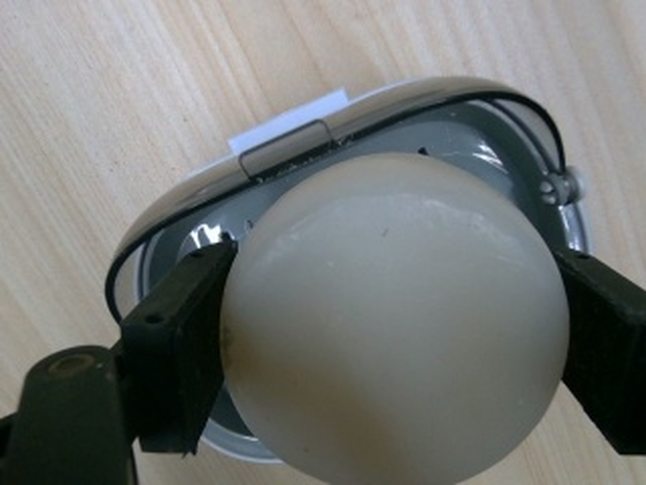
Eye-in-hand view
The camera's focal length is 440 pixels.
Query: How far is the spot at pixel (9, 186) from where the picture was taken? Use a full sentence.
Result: The image puts the spot at pixel (9, 186) at a depth of 16.6 cm.
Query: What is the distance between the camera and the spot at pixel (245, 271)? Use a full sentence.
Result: The spot at pixel (245, 271) has a depth from the camera of 7.8 cm.
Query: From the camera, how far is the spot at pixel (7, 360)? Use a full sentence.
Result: Along the camera's viewing axis, the spot at pixel (7, 360) is 18.3 cm out.
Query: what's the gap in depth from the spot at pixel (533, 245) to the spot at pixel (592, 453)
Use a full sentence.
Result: The depth of the spot at pixel (592, 453) exceeds that of the spot at pixel (533, 245) by 11.6 cm.
